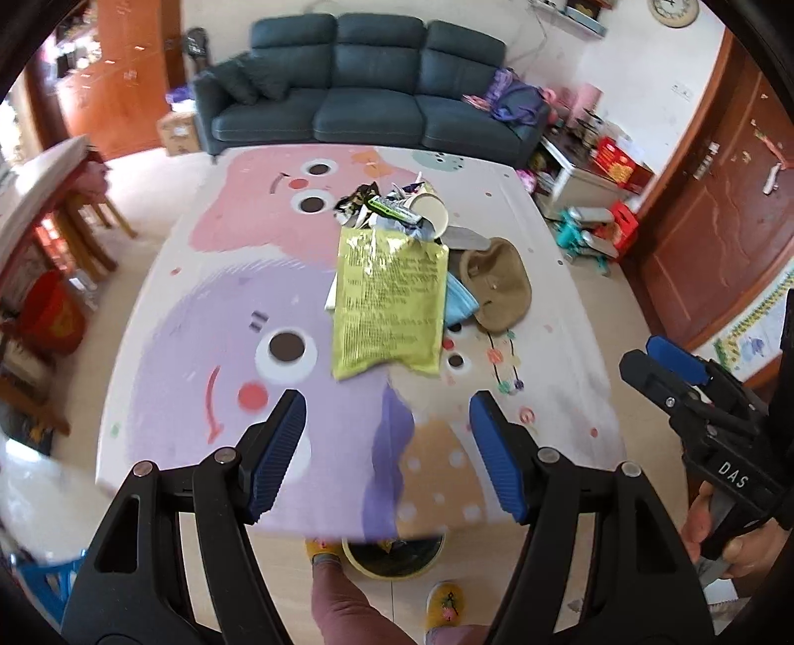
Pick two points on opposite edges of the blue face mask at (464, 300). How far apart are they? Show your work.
Real size ≈ 4.1 cm
Opposite edges: (445, 299), (476, 301)
Size in pixels = √((476 - 445)² + (301 - 299)²) = 31 px
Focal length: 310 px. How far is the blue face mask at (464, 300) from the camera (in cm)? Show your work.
Distance from the camera = focal length × real size / size in pixels = 310 × 4.1 / 31 = 41.0 cm
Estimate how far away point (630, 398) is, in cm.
122.0
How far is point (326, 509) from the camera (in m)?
0.27
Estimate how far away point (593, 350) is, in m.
0.43
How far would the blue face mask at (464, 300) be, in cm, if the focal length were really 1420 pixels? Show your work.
Distance from the camera = focal length × real size / size in pixels = 1420 × 4.1 / 31 = 187.8 cm
